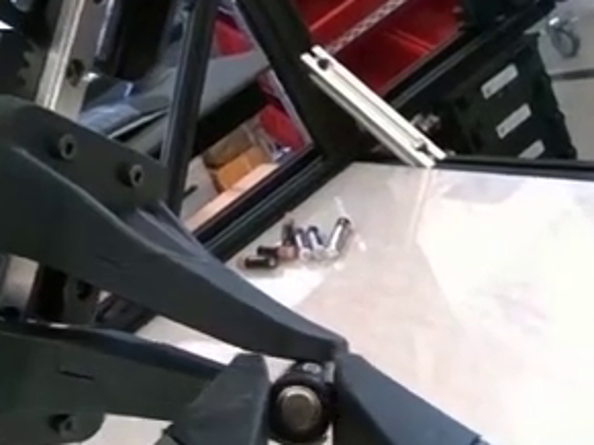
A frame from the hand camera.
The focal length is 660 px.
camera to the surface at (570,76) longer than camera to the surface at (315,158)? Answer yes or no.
yes
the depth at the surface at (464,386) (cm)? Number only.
31.1
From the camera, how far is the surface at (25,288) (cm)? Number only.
13.6
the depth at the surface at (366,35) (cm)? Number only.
228.3
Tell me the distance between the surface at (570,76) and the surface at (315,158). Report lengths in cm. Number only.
233.6
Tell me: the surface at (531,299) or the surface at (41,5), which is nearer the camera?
surface at (41,5)
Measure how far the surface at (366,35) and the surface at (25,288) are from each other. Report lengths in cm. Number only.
225.4
